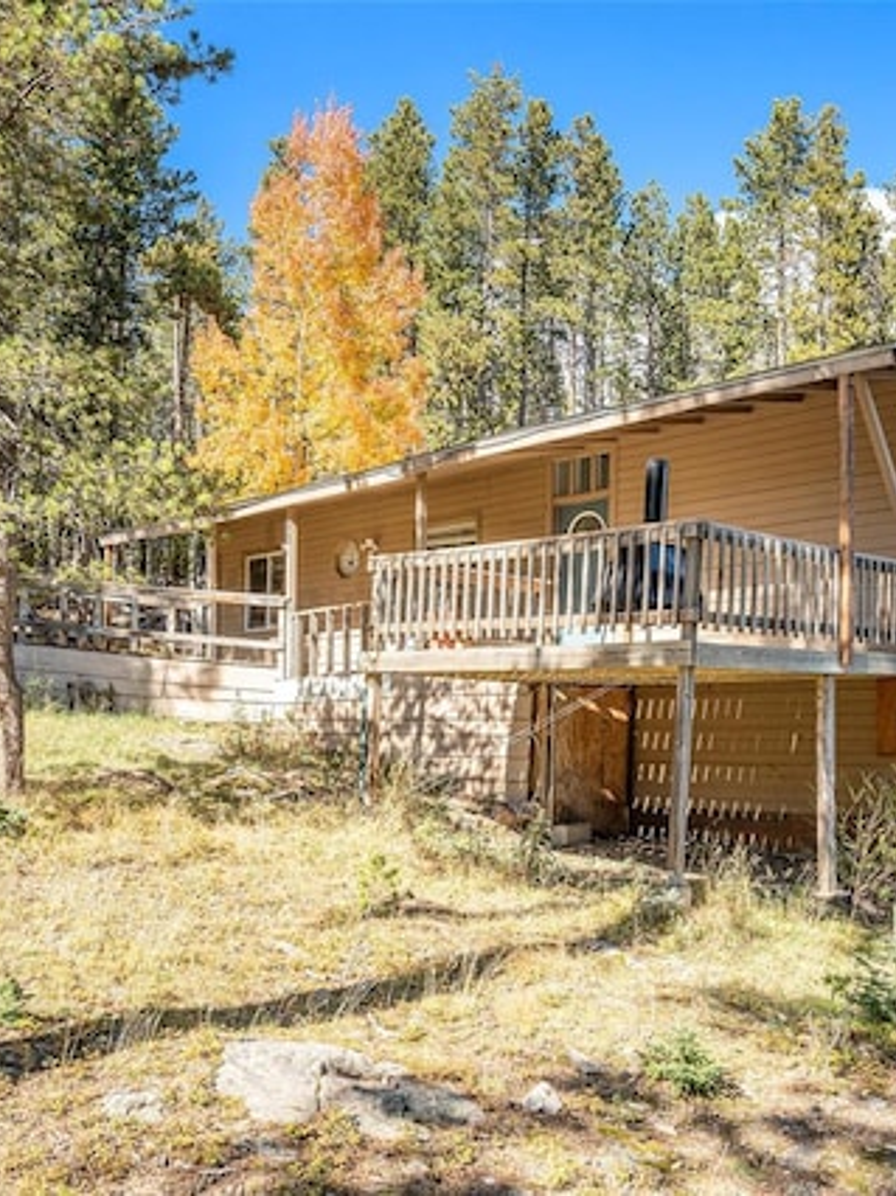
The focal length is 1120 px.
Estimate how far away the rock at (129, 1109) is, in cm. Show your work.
Edge pixels: (101, 1106), (164, 1107)
Physical size ≈ 29.1 cm
Size in the image = √((164 − 101)² + (1107 − 1106)²) = 63 px
Depth = focal length × physical size / size in the image = 1120 × 29.1 / 63 = 517.3 cm
